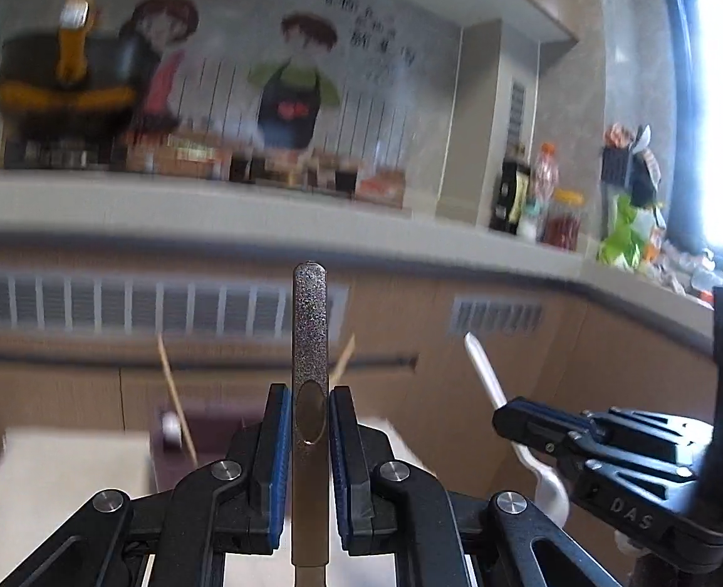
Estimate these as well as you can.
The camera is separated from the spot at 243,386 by 48 cm.
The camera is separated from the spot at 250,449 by 9 cm.
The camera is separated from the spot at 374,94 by 102 cm.
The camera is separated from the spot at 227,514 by 7 cm.
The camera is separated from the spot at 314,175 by 70 cm.
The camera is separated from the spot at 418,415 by 66 cm.
